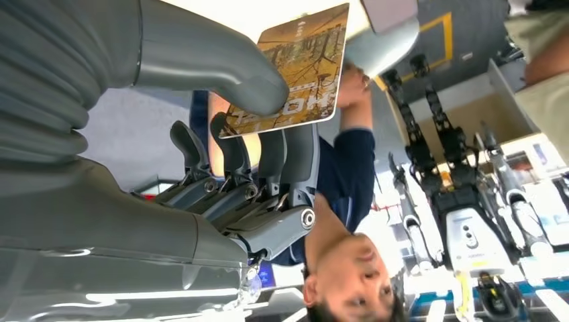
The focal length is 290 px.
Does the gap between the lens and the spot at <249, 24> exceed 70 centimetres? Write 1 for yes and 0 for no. 0
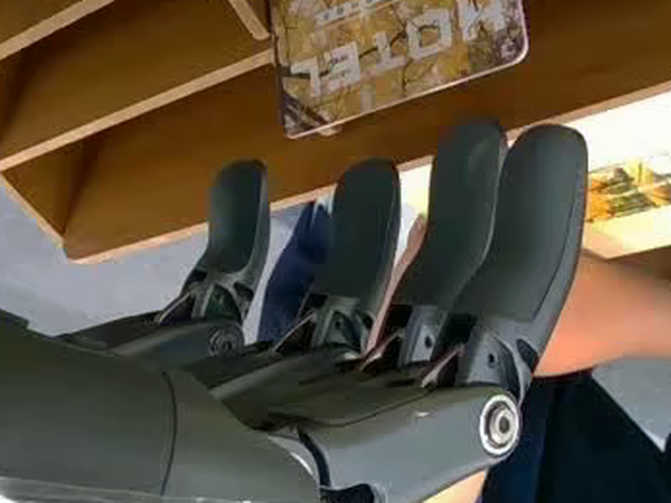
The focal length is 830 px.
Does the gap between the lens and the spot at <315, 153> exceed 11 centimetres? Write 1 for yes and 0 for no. 1
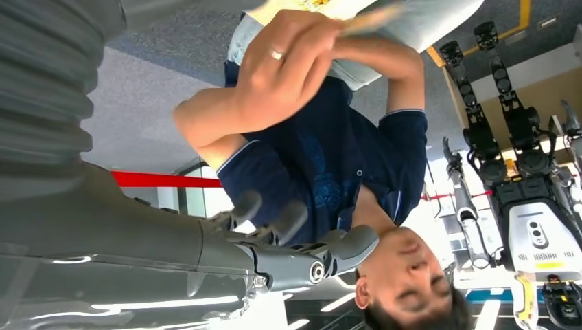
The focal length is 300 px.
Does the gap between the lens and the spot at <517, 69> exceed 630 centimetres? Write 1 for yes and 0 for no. 0
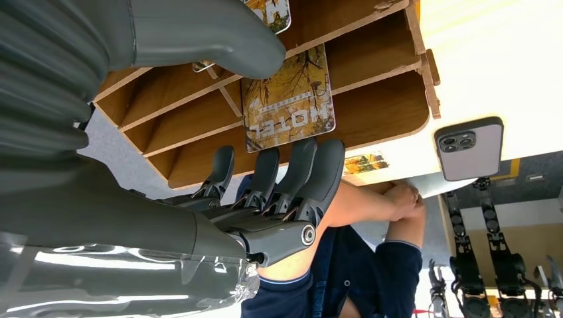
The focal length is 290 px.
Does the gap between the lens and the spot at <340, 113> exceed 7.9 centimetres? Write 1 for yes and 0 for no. 1
